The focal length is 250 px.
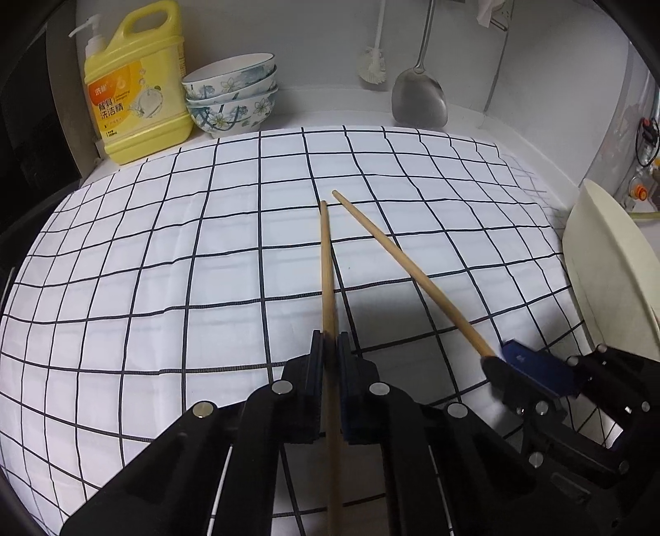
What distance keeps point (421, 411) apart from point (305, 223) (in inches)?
5.68

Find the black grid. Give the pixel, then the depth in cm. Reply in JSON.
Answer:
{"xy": [165, 248], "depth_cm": 15.8}

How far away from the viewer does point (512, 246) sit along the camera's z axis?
0.610 feet

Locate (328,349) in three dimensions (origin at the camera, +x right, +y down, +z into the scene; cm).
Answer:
(-0.1, 3.6, 12.2)

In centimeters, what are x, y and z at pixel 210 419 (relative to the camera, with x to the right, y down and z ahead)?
(-3.6, 4.3, 6.1)

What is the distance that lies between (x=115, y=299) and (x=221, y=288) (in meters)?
0.087

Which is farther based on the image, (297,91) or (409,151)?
(297,91)

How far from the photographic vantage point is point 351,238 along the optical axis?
173mm

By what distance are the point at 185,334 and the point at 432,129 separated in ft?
1.265

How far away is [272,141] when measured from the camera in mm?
233

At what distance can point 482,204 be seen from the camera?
0.710 feet

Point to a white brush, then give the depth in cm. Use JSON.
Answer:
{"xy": [373, 62], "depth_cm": 27.7}

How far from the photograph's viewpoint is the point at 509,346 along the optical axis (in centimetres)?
12.2

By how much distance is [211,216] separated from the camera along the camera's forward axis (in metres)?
0.179

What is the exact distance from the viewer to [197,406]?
2.55 inches

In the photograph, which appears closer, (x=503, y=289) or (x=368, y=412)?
(x=368, y=412)

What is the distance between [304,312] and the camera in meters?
0.139

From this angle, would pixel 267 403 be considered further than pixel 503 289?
No

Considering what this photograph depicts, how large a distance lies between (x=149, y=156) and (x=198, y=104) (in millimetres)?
108

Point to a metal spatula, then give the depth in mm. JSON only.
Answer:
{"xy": [419, 95], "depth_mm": 266}
